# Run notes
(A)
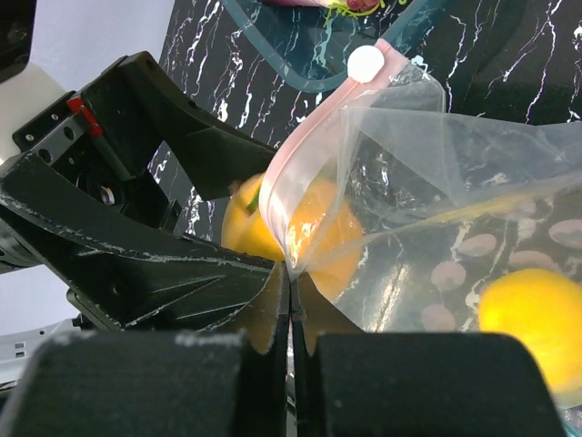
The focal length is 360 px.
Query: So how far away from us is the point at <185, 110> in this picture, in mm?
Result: 208
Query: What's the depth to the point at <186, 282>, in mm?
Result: 155
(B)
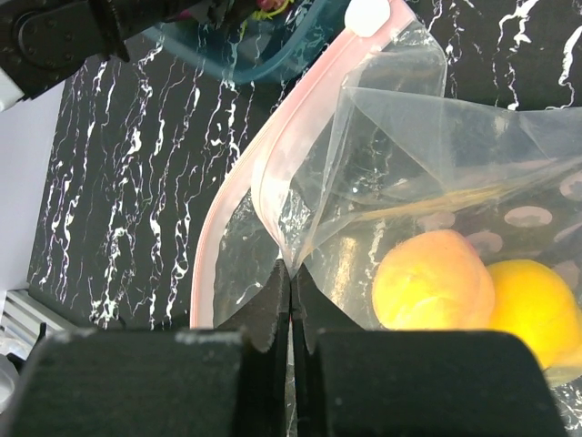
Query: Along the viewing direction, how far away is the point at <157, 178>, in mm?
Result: 508
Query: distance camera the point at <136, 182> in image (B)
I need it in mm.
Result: 529
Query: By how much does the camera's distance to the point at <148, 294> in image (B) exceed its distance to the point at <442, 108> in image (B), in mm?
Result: 139
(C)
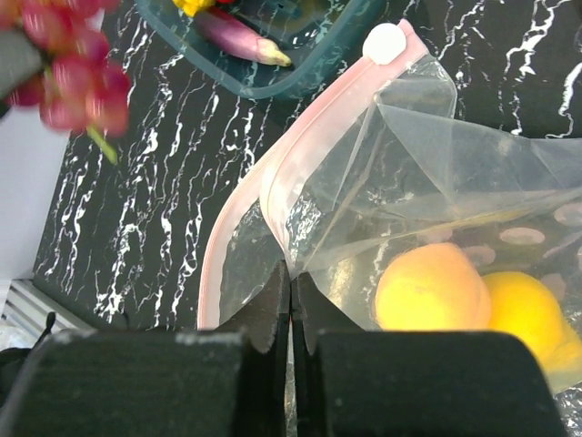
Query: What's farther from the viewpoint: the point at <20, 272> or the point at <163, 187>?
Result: point at <20, 272>
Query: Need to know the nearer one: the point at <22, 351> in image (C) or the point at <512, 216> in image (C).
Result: point at <512, 216> in image (C)
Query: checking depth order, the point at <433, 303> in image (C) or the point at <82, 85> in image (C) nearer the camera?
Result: point at <82, 85> in image (C)
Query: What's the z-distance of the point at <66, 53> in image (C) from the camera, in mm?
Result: 161
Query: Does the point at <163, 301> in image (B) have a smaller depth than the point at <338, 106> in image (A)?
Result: No.
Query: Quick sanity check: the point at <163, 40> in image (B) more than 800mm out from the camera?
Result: No.
